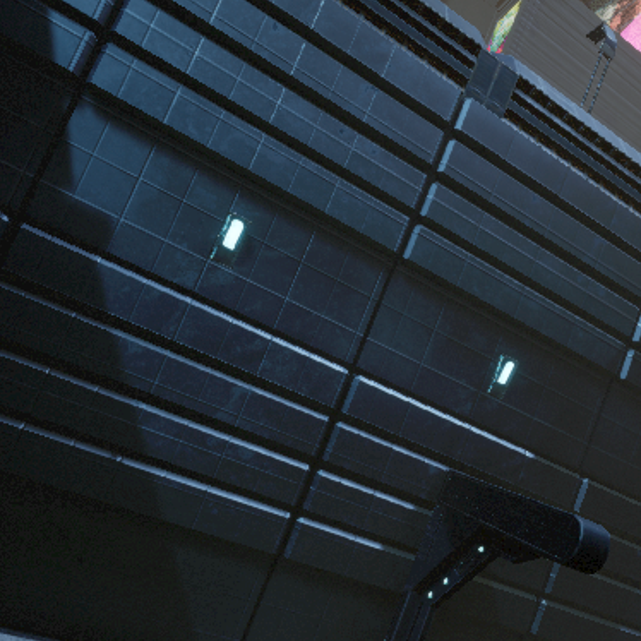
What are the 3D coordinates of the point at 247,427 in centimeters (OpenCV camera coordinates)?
(-126, 190, 945)

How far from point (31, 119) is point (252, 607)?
349 inches

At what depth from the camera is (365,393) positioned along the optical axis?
33.4 ft

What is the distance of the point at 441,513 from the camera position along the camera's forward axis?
398 inches

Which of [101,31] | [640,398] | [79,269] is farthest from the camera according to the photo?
[640,398]

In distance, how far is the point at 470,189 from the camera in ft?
36.6

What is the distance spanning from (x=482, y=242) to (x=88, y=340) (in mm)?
7558

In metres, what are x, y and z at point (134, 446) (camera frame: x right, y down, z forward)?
(-3.02, 2.09, 8.87)

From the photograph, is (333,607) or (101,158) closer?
(101,158)

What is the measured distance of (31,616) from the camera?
8.40 m

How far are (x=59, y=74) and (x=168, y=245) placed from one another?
9.72ft

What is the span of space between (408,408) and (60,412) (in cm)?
605

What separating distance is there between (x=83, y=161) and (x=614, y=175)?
11256mm

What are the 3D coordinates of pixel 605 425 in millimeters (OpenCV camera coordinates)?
(6575, 2460, 12193)

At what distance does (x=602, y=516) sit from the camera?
11.8 metres

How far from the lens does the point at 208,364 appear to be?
954cm

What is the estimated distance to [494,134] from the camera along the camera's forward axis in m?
11.4

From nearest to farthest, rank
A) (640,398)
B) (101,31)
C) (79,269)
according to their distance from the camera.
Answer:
(79,269), (101,31), (640,398)

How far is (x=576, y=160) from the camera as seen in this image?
41.6ft

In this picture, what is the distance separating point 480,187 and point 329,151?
3.21 meters

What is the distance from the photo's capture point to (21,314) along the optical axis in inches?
336

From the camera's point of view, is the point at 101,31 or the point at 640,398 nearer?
the point at 101,31

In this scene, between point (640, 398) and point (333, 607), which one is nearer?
point (333, 607)
